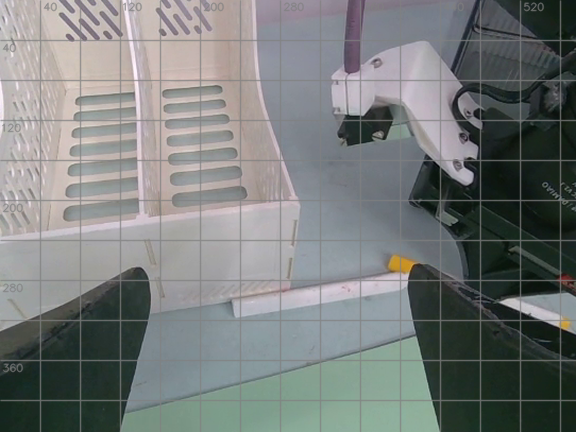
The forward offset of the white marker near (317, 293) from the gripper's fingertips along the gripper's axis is eight centimetres.
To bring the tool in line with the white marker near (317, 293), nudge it right.
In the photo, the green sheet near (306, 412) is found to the right of the gripper.
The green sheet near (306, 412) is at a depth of twenty-six centimetres.
